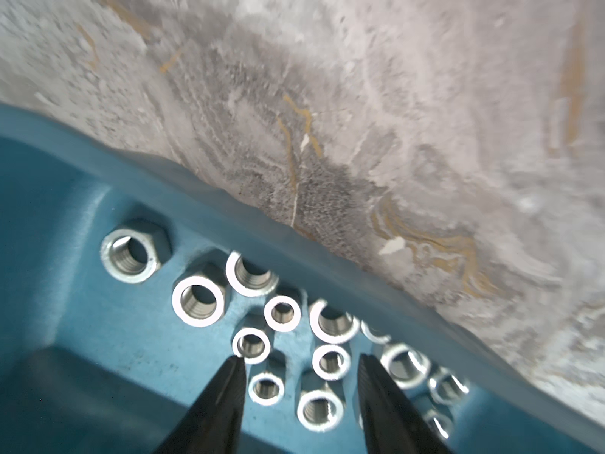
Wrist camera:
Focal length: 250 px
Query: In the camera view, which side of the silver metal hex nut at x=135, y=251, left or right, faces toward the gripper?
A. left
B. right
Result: B
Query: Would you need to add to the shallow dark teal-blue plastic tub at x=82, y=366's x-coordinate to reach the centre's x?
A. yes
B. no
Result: A
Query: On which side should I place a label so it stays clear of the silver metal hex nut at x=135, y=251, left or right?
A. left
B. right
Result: B
